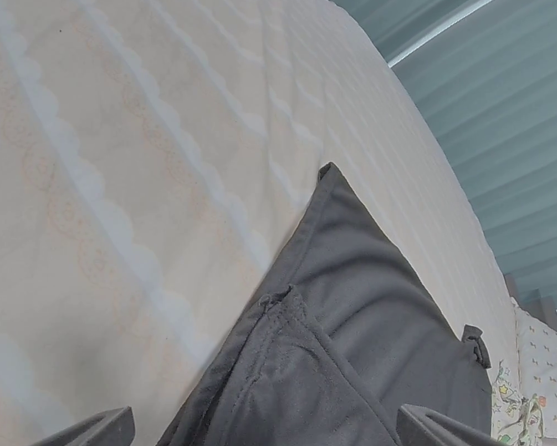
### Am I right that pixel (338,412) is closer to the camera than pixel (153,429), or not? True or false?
false

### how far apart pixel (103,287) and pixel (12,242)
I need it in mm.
approx. 47 millimetres

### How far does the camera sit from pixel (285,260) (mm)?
approx. 200 millimetres

